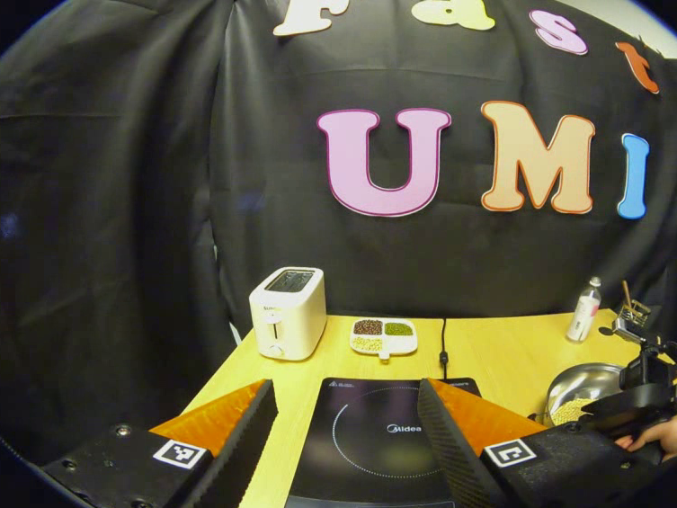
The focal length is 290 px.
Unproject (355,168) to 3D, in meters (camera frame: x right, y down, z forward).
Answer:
(0.040, -0.232, 0.659)

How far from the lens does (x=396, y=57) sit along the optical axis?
1.783ft

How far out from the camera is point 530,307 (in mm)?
671

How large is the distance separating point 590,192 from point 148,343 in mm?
1234

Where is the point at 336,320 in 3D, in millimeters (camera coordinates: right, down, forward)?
(-6, 199, 740)

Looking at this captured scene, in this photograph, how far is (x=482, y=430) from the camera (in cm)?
8.2

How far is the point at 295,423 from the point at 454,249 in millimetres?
557

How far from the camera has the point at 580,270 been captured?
60.6 centimetres

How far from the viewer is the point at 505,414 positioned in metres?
0.091

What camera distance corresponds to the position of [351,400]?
39.0cm

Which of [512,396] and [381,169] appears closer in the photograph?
[512,396]

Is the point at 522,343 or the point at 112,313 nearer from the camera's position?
the point at 112,313

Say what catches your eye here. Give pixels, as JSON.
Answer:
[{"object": "pot", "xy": [578, 388]}]

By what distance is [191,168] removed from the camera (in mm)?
684

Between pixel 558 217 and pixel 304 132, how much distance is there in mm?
698

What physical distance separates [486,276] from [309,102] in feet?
2.235

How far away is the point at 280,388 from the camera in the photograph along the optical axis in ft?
1.535

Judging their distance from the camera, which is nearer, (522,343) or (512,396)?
(512,396)
